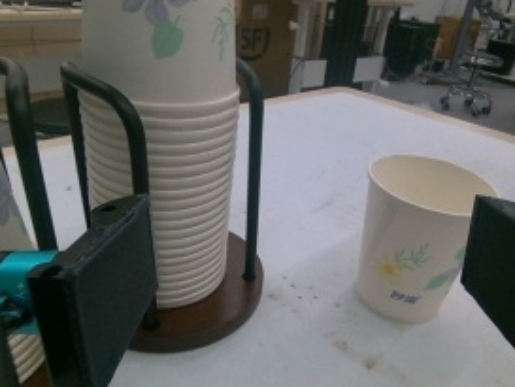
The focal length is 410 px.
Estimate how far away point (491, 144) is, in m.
0.551
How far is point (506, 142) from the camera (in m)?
0.564
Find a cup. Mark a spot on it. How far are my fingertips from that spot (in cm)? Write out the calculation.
Where the fingertips would meet: pixel (308, 240), depth ~ 11.4 cm
Cup: pixel (425, 189), depth ~ 25.5 cm
Forward = object depth - fingertip depth = 25.5 - 11.4 = 14.1 cm
Right of the fingertips ~ 8.5 cm
Down from the fingertips ~ -2.2 cm
Straight-line distance = sqrt(forward**2 + right**2 + down**2) = sqrt(14.1**2 + 8.5**2 + (-2.2)**2) = 16.6 cm
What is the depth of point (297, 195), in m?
0.370
